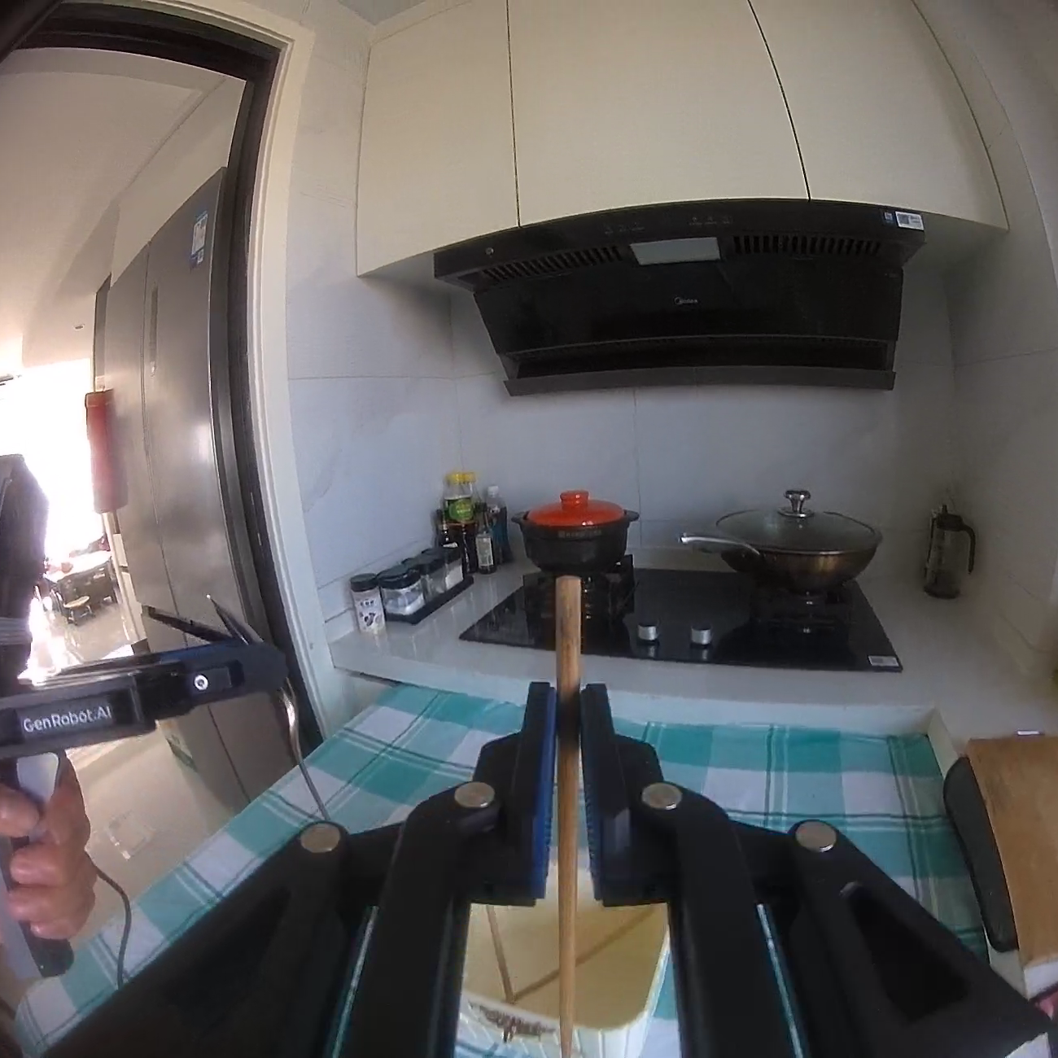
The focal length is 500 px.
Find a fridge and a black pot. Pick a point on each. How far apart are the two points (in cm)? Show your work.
Fridge: pixel (163, 328), depth ≈ 79.8 cm
Black pot: pixel (556, 548), depth ≈ 93.4 cm
Gap in the image plane ≈ 107.4 cm
Depth gap = 93.4 - 79.8 = 13.6 cm
Distance = √(gap in the image plane² + depth gap²) = √(107.4² + 13.6²) = 108.3 cm
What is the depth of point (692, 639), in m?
0.783
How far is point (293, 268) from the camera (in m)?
0.705
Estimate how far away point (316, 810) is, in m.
0.533
